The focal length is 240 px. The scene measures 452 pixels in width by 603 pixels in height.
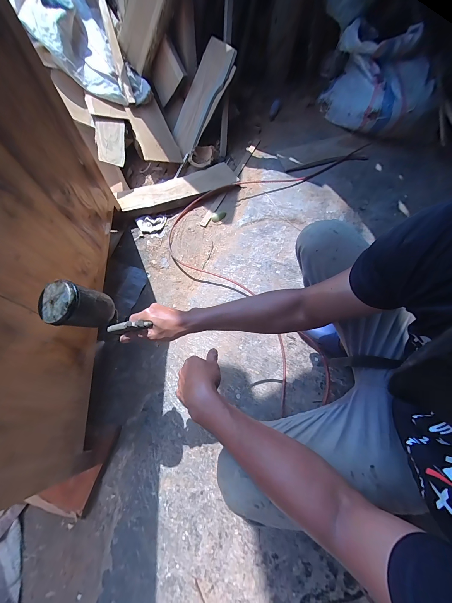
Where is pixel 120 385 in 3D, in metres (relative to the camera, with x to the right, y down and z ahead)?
(-0.355, 0.283, 0.819)

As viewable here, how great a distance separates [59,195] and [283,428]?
0.789 metres

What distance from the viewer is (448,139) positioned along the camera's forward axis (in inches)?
42.10

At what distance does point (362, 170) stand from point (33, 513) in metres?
1.739

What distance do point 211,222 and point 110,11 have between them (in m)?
1.237

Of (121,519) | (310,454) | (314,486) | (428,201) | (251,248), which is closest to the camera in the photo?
(314,486)

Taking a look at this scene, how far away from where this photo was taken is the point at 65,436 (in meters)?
0.610

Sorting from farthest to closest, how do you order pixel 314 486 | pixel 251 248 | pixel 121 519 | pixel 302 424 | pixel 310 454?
pixel 251 248, pixel 121 519, pixel 302 424, pixel 310 454, pixel 314 486

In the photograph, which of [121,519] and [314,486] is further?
[121,519]

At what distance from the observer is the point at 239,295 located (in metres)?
0.906

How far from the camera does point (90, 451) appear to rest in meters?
0.731

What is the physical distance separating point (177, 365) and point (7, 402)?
43.6 cm

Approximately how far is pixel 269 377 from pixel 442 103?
1348mm

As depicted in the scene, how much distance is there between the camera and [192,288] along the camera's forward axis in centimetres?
96.1

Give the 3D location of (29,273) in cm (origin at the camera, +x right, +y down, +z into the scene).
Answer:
(-43.2, -6.2, 53.6)

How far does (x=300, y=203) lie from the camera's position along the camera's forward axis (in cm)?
105.4

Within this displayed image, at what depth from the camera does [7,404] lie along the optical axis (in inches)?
18.07

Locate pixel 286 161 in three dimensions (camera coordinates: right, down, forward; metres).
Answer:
(0.280, -0.646, 1.128)

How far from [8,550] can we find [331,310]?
1066mm

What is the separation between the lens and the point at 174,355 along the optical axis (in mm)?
834

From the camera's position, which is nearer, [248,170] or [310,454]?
[310,454]

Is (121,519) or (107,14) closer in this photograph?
(121,519)

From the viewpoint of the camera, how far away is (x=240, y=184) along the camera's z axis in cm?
111.3
